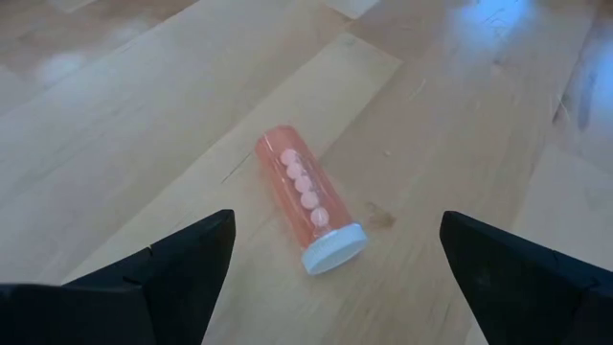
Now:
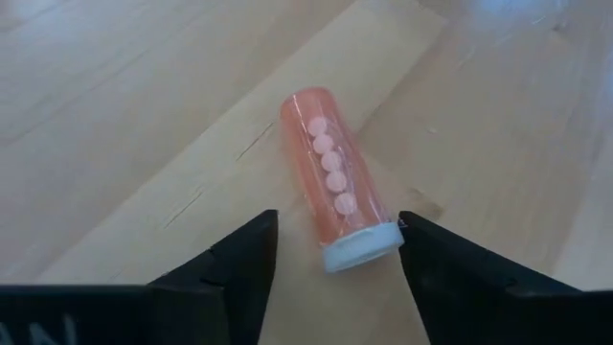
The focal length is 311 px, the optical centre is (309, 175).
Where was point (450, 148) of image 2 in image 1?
[403, 167]
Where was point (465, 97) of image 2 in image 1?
[417, 124]
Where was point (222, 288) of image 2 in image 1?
on the gripper
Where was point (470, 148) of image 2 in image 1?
[421, 166]
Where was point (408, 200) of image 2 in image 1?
[366, 212]
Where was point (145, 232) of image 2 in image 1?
hidden
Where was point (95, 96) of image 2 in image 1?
[107, 137]
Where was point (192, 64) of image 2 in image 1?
[186, 108]
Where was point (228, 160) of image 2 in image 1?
[213, 184]
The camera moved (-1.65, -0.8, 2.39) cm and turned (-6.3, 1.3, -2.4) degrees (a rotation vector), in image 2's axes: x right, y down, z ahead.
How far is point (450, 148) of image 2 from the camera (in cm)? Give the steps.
Match in image 1: (403, 167)
Lens distortion: small
With the camera's turn undone = (403, 167) rotated by (6.3, -1.3, 2.4) degrees = (397, 137)
Parallax in x = 397 - 450 = -53 px
Pixels from centre = 397 - 309 = 88 px
Depth = (focal length * move right - pixels from centre * move ahead) / parallax = (311 * (-1.65) - 88 * 2.39) / (-53) = (-513.15 - 210.32) / (-53) = -723.47 / (-53) = 13.7 cm
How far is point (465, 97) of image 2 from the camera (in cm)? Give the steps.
Match in image 1: (417, 124)
Lens distortion: small
With the camera's turn undone = (417, 124) rotated by (6.3, -1.3, 2.4) degrees = (414, 93)
Parallax in x = 414 - 465 = -51 px
Pixels from centre = 414 - 309 = 105 px
Depth = (focal length * move right - pixels from centre * move ahead) / parallax = (311 * (-1.65) - 105 * 2.39) / (-51) = (-513.15 - 250.95) / (-51) = -764.1 / (-51) = 15.0 cm
